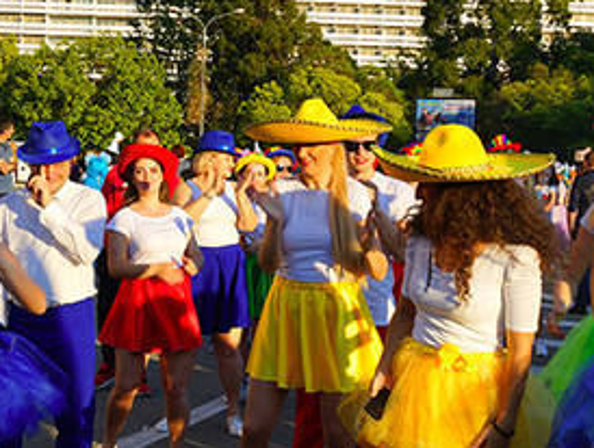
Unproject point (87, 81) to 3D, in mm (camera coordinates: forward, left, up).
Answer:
(78339, 13572, 9294)

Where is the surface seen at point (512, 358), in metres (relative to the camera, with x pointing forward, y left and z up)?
(4.07, -0.70, -0.44)

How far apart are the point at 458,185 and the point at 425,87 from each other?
75.7m

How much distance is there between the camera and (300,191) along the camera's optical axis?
5527mm

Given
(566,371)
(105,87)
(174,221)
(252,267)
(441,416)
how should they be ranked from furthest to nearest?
(105,87), (252,267), (174,221), (566,371), (441,416)

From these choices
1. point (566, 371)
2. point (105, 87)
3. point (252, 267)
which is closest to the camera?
point (566, 371)

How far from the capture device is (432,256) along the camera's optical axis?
165 inches

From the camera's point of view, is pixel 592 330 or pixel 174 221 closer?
pixel 592 330

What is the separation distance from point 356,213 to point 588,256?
132 cm

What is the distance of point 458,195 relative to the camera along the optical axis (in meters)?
4.16

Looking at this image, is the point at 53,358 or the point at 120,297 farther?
the point at 120,297

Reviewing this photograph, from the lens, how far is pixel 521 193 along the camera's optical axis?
420 cm

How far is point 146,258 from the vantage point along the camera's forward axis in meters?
6.52

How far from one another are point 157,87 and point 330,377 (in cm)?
6928

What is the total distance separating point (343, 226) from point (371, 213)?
22cm

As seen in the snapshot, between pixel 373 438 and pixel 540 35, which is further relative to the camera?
pixel 540 35

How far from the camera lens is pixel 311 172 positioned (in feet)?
18.0

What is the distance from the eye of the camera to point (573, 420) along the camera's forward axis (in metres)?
4.07

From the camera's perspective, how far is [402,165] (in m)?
4.27

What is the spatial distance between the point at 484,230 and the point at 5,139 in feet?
43.8

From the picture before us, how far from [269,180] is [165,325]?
1611 mm

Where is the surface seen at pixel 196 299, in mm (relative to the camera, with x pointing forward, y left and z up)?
(8264, 686, -515)

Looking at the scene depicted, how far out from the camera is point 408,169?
4.23 metres
